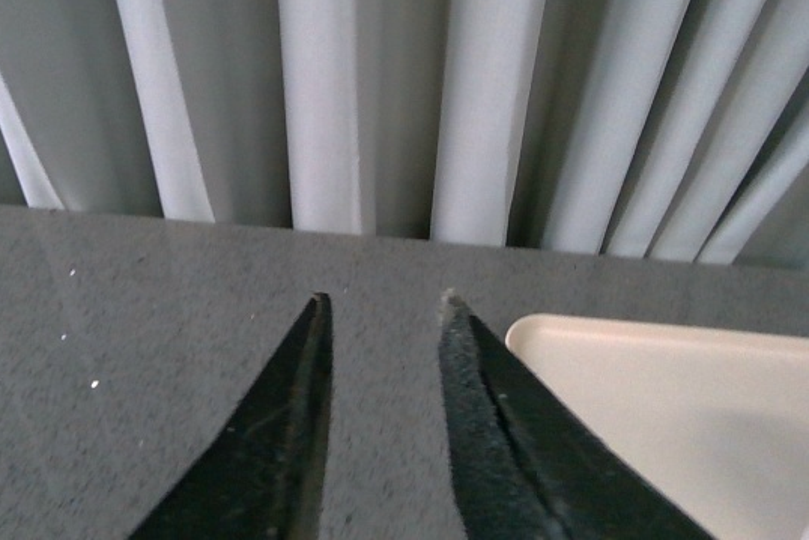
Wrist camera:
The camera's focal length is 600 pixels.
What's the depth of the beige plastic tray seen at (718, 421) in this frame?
Roughly 15.5 inches.
